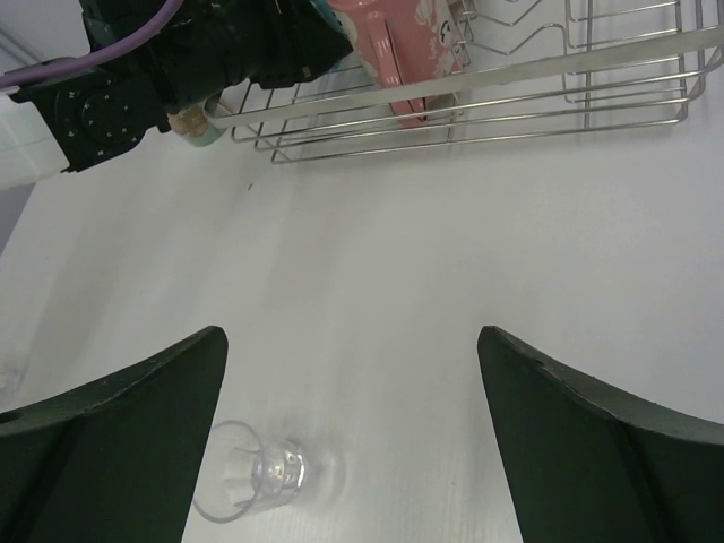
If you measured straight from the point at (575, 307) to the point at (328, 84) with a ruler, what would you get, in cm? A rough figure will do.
38 cm.
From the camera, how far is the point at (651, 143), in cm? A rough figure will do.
34 cm.
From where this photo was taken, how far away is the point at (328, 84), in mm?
521 mm.
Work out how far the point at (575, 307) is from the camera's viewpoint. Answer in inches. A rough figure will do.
12 in.
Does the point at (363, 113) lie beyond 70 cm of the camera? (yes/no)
No.
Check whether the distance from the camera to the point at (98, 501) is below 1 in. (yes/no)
No.
